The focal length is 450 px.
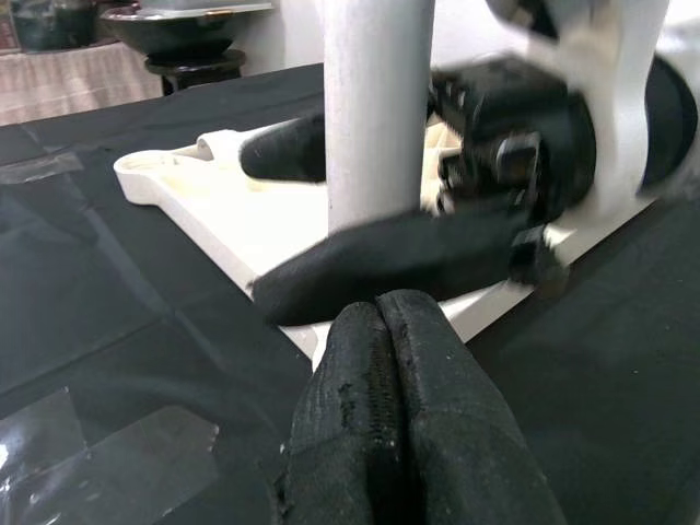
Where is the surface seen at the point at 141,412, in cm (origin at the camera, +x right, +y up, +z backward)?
(-11.8, -8.0, -24.2)

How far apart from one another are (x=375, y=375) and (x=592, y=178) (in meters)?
0.11

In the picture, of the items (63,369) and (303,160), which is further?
(63,369)

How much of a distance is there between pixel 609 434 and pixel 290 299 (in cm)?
21.3

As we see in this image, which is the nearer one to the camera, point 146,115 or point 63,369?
point 63,369

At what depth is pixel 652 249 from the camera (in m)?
0.39

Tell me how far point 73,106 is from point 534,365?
4.566 ft

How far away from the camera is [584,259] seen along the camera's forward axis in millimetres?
372

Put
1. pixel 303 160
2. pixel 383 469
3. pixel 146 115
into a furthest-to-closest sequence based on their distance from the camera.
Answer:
pixel 146 115, pixel 303 160, pixel 383 469

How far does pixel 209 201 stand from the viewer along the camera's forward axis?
38.7 centimetres

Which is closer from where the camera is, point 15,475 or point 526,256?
point 526,256

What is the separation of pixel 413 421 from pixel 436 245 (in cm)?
6.4

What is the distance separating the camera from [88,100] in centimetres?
123.1

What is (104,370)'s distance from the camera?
265 millimetres

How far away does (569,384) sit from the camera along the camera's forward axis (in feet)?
0.87

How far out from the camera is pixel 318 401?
2.61 inches

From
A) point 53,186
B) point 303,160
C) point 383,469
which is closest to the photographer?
point 383,469

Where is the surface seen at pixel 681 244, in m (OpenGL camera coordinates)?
(0.287, 0.019, -0.395)

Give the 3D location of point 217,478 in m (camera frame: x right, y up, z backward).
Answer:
(-0.067, -0.102, -0.213)

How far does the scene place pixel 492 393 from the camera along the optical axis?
0.214ft

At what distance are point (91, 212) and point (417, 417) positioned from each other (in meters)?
0.45

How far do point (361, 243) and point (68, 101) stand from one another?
1417 millimetres

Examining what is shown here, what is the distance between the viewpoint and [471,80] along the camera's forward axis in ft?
0.47
